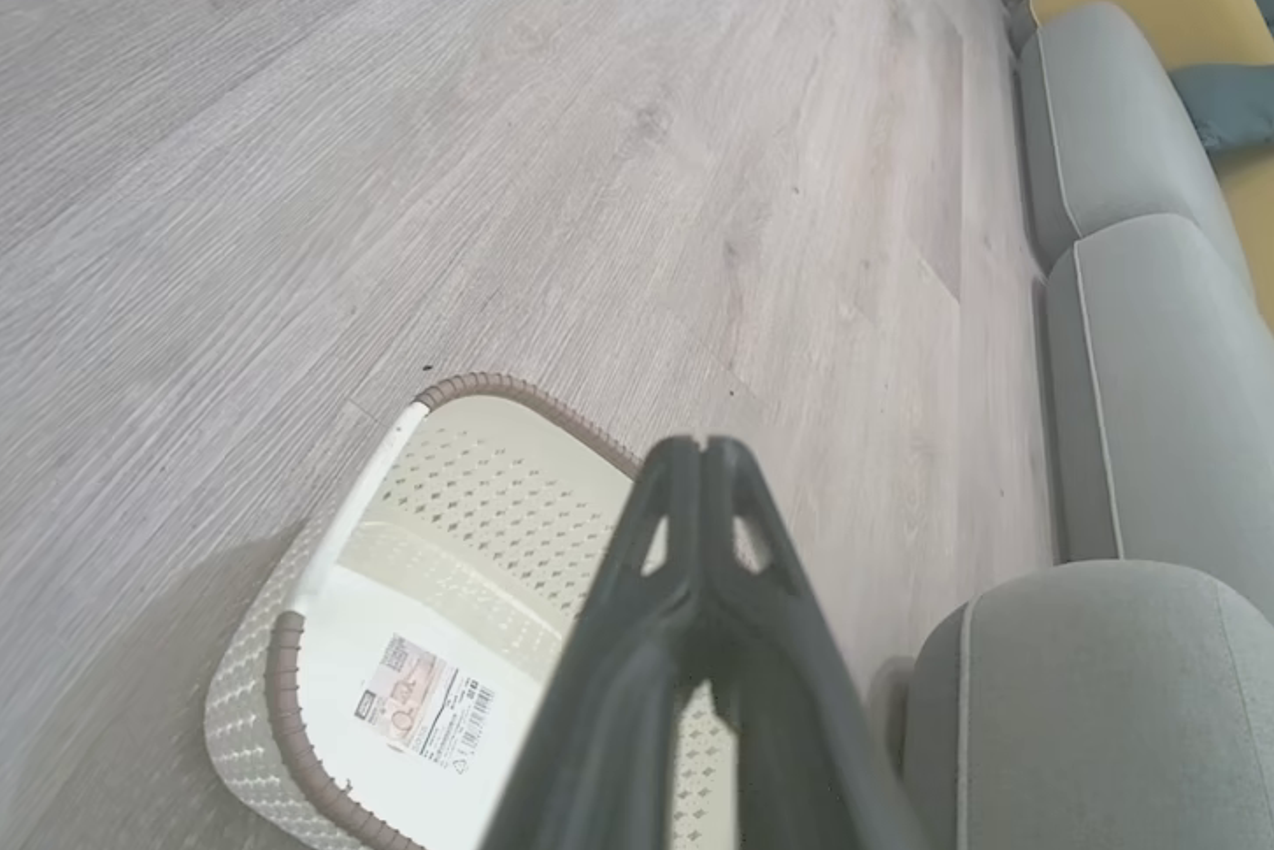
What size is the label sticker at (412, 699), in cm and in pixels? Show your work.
Actual size ~ 7.7 cm
Opposite edges: (374, 678), (482, 737)
Apparent size = sqrt((482 - 374)**2 + (737 - 678)**2) = 123 px
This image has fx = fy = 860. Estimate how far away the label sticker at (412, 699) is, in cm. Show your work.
Distance from the camera = focal length * actual size / apparent size = 860 * 7.7 / 123 = 53.8 cm
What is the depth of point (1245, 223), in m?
2.410
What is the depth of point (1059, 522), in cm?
143.8
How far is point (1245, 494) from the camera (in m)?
1.198
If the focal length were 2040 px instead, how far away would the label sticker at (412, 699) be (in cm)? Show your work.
Distance from the camera = focal length * actual size / apparent size = 2040 * 7.7 / 123 = 127.7 cm
